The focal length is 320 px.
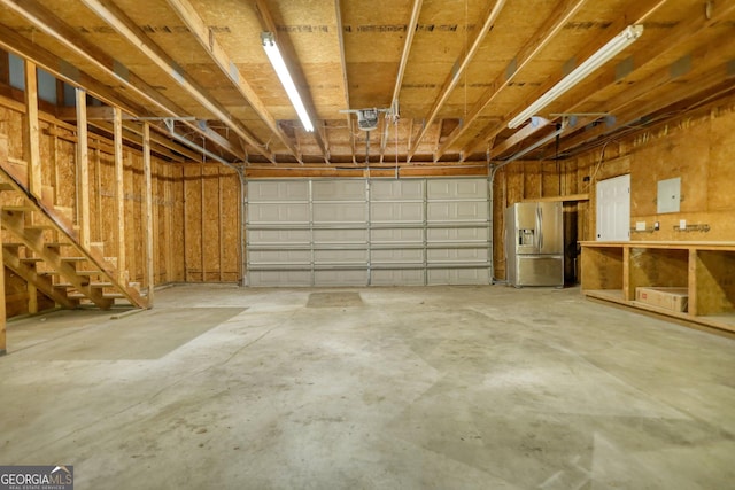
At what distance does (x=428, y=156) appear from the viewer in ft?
30.9

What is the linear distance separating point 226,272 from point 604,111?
31.7 feet

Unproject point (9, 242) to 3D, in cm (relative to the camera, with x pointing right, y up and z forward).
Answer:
(-508, 3, 451)

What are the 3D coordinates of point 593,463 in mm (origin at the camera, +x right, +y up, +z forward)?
(1202, -1162, 1690)

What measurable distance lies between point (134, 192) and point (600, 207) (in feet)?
38.1

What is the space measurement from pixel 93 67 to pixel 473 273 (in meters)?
8.97

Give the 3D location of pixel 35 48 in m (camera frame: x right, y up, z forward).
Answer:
(-3.97, 2.35, 3.79)

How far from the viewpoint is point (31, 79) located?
371 centimetres

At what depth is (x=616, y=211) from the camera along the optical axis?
7.48 meters

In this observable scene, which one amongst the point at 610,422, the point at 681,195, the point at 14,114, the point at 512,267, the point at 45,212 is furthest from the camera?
the point at 512,267

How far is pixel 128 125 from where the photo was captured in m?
5.89

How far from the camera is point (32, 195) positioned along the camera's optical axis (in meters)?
3.70

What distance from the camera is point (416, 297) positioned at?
23.0 ft

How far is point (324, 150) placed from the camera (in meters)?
8.38

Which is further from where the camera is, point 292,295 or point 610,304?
point 292,295

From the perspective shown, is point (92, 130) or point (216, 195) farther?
point (216, 195)

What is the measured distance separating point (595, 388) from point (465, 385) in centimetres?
102

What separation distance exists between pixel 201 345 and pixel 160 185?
6967mm

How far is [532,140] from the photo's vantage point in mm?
8312

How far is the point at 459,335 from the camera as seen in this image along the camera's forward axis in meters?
4.04

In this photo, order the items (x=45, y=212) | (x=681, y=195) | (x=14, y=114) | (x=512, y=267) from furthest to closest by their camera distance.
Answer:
1. (x=512, y=267)
2. (x=681, y=195)
3. (x=14, y=114)
4. (x=45, y=212)

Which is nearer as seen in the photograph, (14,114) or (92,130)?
(14,114)

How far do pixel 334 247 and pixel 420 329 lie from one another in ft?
17.5
